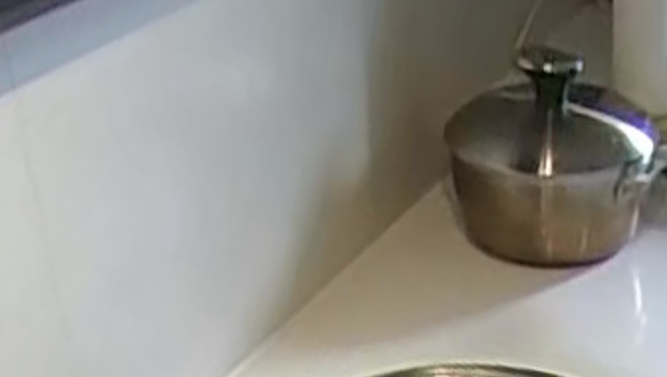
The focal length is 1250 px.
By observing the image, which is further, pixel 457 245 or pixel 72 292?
pixel 457 245

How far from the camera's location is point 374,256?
123.4 centimetres

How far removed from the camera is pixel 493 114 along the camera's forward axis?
114.7 centimetres

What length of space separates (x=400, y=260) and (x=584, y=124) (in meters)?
0.23

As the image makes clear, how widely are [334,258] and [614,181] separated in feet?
1.03

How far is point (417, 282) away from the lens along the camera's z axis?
1238mm

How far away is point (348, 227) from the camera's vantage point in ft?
4.06

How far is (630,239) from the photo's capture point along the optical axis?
113.2 cm

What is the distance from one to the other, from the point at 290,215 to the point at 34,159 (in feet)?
1.54

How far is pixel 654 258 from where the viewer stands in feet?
3.67

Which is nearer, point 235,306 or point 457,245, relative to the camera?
point 457,245

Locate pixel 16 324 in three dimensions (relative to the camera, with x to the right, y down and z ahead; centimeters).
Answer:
(-19.5, 8.4, 78.6)

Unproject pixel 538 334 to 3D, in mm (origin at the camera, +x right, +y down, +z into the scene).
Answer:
(185, 132, 1112)

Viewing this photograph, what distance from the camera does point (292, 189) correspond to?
1181mm

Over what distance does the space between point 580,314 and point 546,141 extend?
0.17 meters

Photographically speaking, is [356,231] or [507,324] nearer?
[507,324]

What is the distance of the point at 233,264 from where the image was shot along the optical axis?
126.9 centimetres

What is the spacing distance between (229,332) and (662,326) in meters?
0.47

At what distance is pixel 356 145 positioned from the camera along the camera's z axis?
1.12 metres

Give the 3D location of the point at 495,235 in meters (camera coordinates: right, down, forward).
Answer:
(0.147, 0.042, 1.126)

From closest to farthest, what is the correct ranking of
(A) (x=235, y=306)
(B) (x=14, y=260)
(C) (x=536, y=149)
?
(B) (x=14, y=260) < (C) (x=536, y=149) < (A) (x=235, y=306)

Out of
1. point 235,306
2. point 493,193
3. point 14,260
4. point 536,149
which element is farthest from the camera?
point 235,306

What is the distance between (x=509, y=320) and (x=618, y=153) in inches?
7.16
